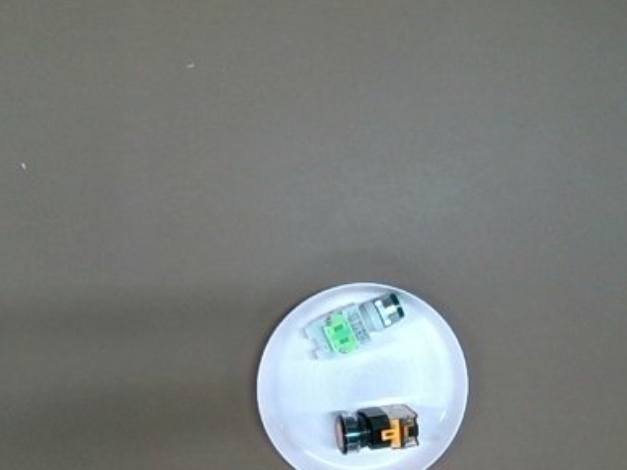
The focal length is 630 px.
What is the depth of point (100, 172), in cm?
53.8
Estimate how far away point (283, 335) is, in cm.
54.5
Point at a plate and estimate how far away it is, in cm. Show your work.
Location: (414, 365)
Edge pixels: (257, 386), (467, 386)
Apparent span = 467 - 257 = 210 px
Physical span ≈ 18.5 cm
Distance from the camera = focal length × physical span / apparent span = 630 × 18.5 / 210 = 55.5 cm
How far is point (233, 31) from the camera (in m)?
0.533
